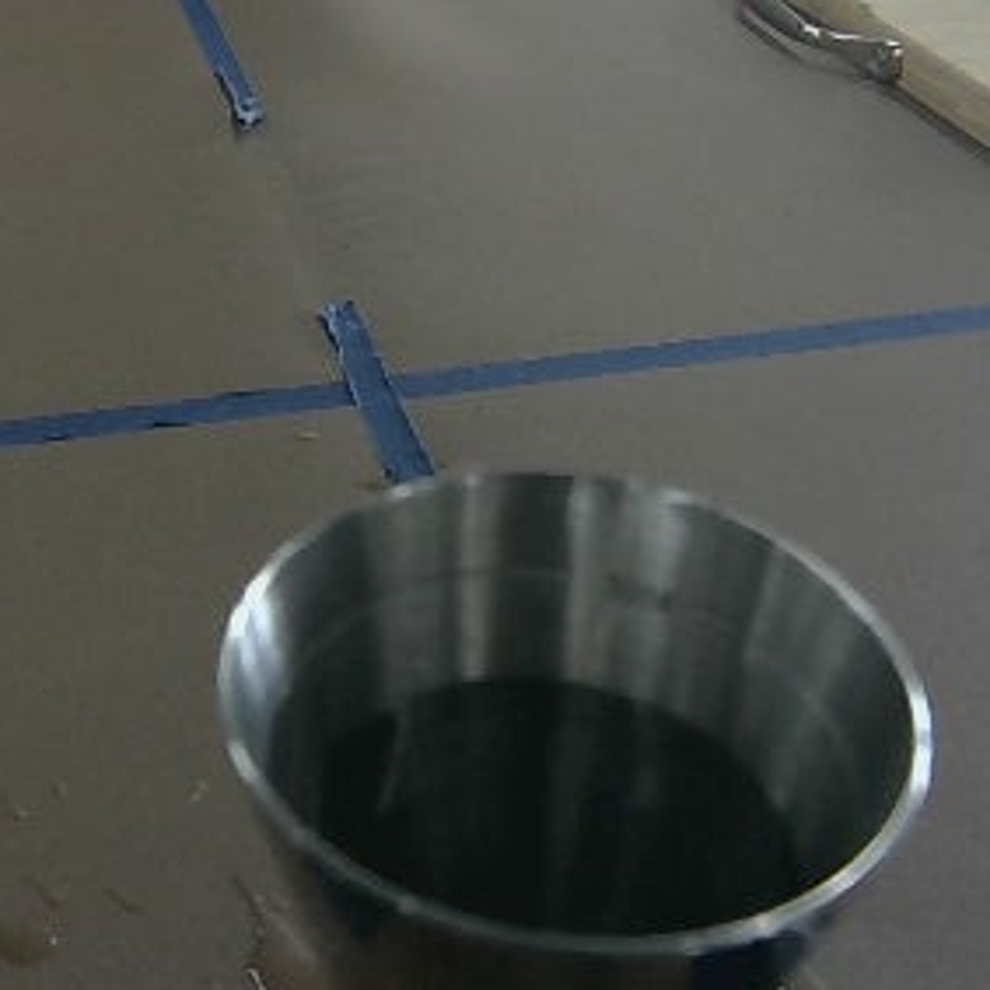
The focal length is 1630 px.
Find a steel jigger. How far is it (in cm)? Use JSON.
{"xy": [571, 746], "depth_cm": 18.3}
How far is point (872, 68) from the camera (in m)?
0.534
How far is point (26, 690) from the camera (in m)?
0.280
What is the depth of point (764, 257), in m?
0.424
